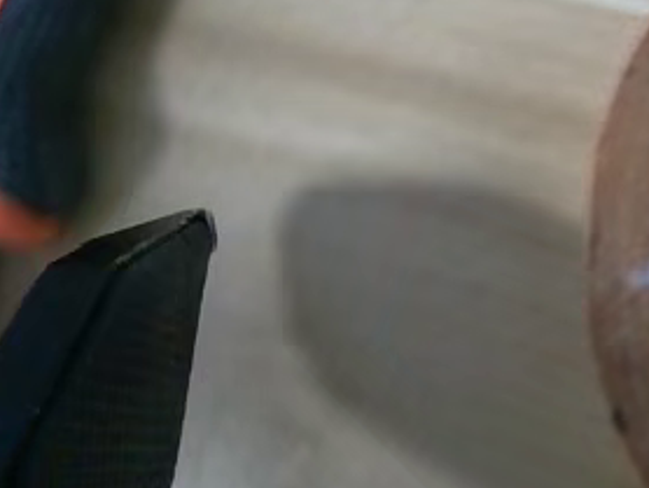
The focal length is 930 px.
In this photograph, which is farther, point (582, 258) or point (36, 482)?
point (582, 258)

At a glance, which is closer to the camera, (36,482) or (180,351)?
(36,482)

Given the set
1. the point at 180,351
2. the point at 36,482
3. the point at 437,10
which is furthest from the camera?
the point at 437,10

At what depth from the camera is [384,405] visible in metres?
0.109

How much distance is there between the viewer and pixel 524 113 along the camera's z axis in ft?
0.369

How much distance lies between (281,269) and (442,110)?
2.9cm

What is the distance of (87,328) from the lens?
0.074 meters

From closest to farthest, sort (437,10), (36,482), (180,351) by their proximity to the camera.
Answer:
1. (36,482)
2. (180,351)
3. (437,10)

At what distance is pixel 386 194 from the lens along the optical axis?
4.50 inches

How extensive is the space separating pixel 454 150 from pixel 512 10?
2.1cm

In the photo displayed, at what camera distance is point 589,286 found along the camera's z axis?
4.06 inches

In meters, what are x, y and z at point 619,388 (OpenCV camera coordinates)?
(0.032, 0.016, 0.097)

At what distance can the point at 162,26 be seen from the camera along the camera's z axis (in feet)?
0.416

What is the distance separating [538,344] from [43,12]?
73mm

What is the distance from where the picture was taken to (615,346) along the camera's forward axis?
0.322 feet

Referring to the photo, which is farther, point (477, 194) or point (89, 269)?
point (477, 194)

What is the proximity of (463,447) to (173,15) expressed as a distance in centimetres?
6.9

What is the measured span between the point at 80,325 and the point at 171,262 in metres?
0.018

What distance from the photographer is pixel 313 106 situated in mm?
120

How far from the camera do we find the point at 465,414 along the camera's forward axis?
106 mm

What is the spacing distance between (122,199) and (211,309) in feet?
0.065

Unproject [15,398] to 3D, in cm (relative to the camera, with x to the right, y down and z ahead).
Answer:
(-2.2, 1.1, 6.8)

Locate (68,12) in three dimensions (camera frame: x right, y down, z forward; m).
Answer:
(-0.032, -0.029, 0.116)
